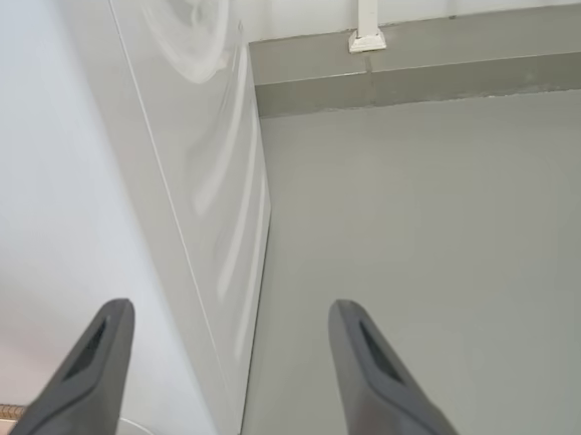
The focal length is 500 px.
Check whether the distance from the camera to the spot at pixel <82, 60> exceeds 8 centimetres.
yes
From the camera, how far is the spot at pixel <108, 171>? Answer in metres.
0.234 metres.
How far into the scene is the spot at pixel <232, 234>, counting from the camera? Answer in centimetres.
Estimated at 47.5 centimetres.
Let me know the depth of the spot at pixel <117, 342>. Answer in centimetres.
The spot at pixel <117, 342> sits about 8.4 centimetres away.
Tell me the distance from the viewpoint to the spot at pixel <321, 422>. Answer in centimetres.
50.3 centimetres, roughly.
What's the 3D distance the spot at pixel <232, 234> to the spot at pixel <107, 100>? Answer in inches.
It's about 10.3 inches.
